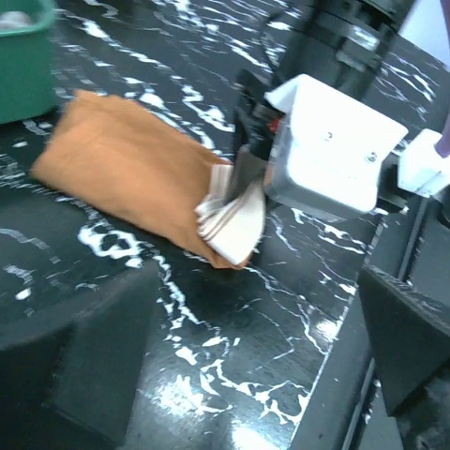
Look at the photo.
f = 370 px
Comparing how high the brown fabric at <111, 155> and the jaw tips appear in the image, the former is higher.
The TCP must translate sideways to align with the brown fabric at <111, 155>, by 11 centimeters left.
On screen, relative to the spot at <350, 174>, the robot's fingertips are lower.
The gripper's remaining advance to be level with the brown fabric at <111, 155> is 13 centimeters.
